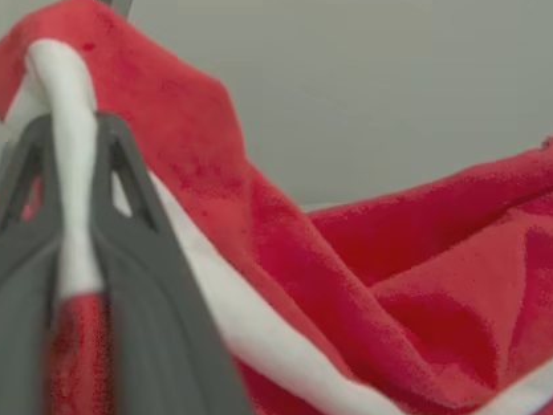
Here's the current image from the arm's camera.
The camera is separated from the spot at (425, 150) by 84 cm.
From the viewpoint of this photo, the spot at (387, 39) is 69 cm away.
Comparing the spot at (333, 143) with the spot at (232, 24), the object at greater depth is the spot at (333, 143).
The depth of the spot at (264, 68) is 63 cm.
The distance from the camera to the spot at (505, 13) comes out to 75 cm.
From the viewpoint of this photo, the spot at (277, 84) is 66 cm away.
